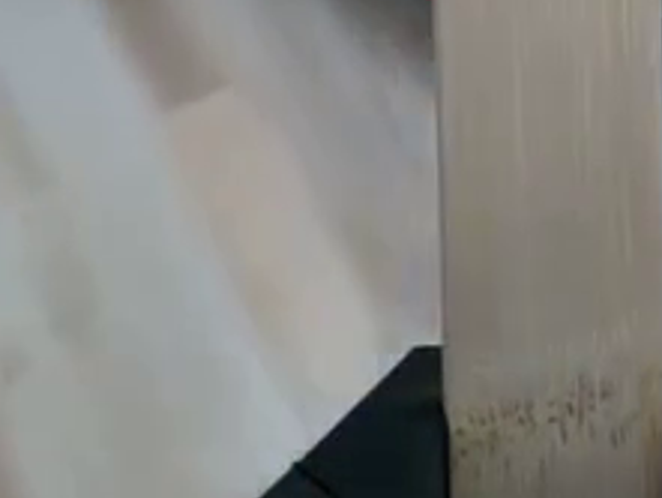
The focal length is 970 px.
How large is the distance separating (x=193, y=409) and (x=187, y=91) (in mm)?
127

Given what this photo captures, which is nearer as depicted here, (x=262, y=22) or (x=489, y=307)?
(x=489, y=307)

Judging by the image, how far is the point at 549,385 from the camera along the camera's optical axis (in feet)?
0.280

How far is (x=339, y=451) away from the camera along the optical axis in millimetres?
79

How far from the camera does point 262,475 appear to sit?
352 millimetres

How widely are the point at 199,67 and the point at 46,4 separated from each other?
6.5 cm

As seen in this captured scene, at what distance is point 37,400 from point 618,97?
30.3 cm

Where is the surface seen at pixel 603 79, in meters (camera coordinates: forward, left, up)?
(0.085, -0.025, 0.015)

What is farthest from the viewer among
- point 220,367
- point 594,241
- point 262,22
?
point 262,22

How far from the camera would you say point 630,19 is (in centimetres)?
8.6

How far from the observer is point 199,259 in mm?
375

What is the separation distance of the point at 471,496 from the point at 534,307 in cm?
1.7

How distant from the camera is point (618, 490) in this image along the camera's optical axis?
0.276 ft

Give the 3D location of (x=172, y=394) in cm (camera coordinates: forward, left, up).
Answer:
(35.8, 5.5, -5.2)

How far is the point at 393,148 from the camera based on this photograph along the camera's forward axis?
1.305 feet

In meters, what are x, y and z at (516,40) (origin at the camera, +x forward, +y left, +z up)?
(0.086, -0.017, 0.019)

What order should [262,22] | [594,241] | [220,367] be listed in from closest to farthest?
[594,241], [220,367], [262,22]

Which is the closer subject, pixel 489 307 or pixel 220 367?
pixel 489 307

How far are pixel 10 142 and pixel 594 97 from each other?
0.331 m

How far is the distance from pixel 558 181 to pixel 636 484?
0.028 m

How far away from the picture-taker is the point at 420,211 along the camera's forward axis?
0.390 m

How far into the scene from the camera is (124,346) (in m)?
0.362
